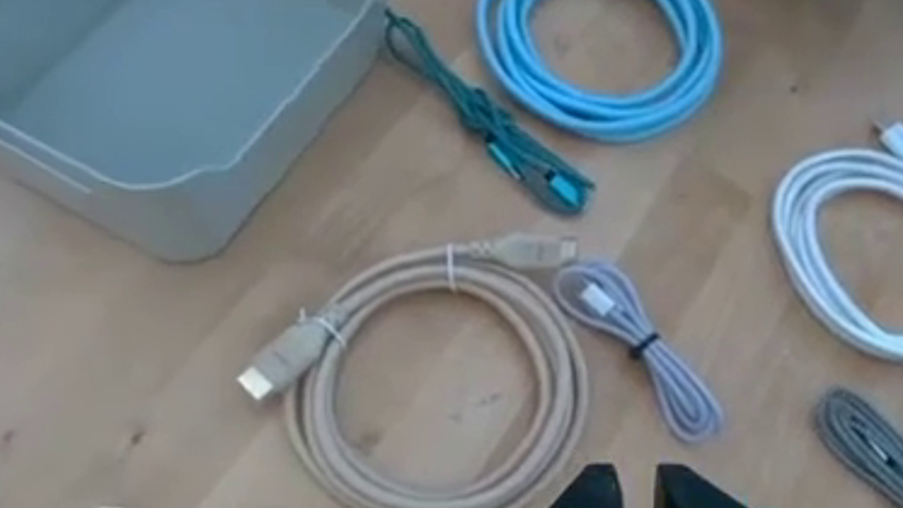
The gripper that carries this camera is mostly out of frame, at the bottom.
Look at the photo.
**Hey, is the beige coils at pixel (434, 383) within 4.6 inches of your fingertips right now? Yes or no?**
no

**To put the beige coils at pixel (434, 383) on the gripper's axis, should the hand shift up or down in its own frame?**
down

